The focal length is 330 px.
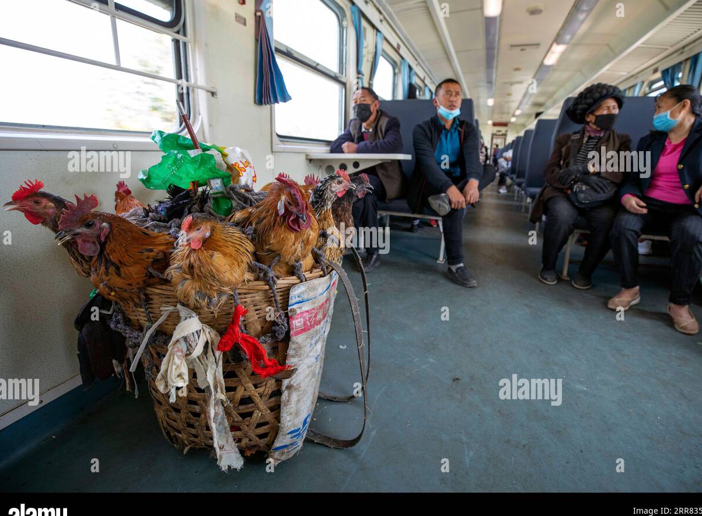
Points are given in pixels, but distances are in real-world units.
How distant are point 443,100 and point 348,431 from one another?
2.87 meters

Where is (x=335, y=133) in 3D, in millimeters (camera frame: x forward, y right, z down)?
(4326, -196, -1584)

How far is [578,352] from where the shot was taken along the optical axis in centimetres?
188

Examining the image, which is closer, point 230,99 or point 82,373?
point 82,373

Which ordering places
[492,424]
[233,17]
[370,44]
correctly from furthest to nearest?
[370,44] > [233,17] > [492,424]

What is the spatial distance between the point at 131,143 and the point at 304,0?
108 inches

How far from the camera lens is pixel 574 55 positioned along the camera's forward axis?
8.04m

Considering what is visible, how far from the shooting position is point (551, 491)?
3.46 ft

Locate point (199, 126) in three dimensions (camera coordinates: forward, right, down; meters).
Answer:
(2.01, -0.89, -0.77)

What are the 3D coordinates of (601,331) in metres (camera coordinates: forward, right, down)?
(2.12, 1.63, 0.48)

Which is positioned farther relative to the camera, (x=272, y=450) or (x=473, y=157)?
(x=473, y=157)

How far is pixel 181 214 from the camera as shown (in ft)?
4.37

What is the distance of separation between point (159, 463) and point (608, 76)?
39.9 ft

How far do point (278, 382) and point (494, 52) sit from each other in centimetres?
927

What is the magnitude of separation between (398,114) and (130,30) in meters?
2.89

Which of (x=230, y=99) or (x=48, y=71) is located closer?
(x=48, y=71)

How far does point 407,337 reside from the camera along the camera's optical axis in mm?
2021

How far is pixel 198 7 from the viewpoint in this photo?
191 cm

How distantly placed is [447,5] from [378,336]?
221 inches

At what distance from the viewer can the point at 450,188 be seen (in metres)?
2.94

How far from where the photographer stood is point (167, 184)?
53.3 inches

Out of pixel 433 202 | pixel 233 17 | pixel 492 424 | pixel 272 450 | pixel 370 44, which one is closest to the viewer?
pixel 272 450

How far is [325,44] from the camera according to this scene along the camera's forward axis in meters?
3.82
